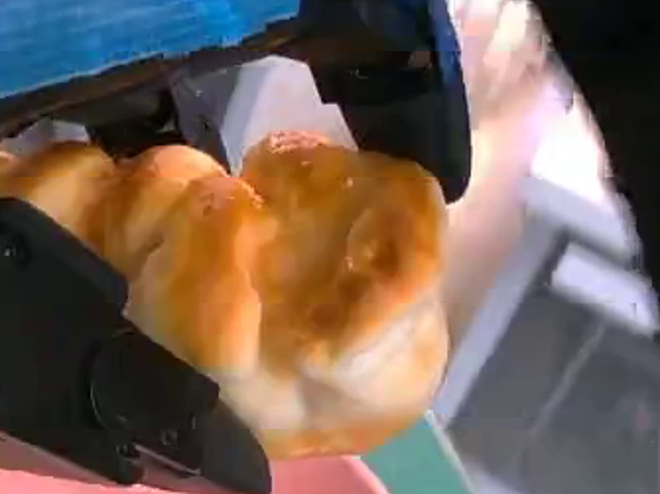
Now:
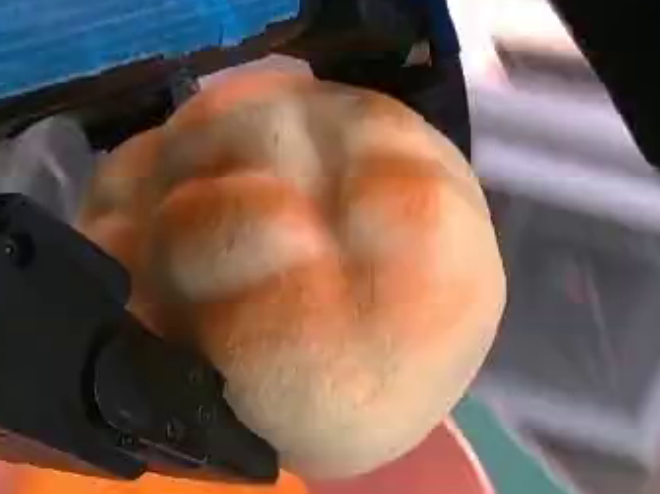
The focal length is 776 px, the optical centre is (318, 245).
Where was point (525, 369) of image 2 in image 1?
out of view
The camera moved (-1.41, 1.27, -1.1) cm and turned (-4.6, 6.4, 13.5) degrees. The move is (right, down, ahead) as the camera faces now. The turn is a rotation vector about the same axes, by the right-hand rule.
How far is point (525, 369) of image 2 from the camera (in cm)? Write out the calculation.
Same point in image 1: out of view, so can't triangulate
Depth ≈ 140.5 cm
